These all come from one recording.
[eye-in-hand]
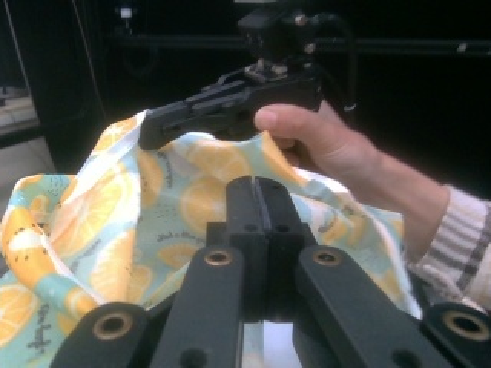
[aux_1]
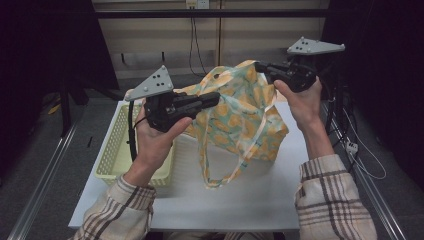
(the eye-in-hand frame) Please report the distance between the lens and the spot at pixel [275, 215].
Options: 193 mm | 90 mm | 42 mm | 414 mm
90 mm
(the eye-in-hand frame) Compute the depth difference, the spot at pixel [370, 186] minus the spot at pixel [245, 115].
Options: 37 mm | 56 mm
37 mm
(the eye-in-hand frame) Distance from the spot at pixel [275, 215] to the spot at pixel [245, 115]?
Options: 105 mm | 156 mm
156 mm
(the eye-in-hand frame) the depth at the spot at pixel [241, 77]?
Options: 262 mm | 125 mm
262 mm
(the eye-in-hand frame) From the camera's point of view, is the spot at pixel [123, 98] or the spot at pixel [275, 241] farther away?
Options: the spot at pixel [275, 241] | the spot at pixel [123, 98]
the spot at pixel [123, 98]
